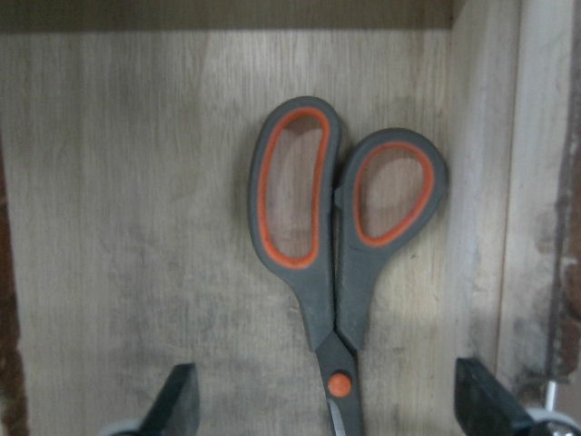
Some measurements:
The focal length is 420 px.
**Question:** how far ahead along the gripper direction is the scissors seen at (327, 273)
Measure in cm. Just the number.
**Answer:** 1.4

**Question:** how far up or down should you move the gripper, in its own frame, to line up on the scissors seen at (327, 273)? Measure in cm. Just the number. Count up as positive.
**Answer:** 3.4

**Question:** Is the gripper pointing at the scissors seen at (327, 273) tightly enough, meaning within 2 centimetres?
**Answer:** no

